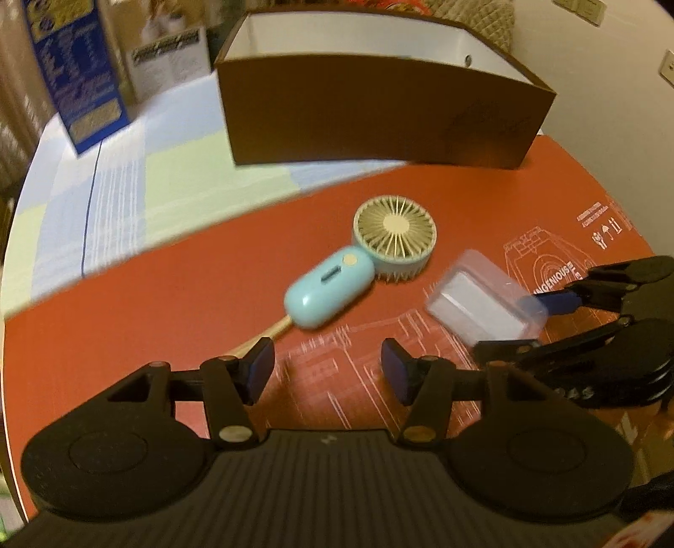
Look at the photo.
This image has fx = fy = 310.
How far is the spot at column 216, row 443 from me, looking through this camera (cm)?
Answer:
5.8
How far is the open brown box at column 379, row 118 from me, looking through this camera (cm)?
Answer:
26.5
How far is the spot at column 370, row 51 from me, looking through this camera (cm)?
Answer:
40.5
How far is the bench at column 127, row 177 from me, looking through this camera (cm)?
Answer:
28.8
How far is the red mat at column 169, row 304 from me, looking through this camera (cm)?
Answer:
21.7
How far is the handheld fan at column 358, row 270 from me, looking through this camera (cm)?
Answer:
20.9
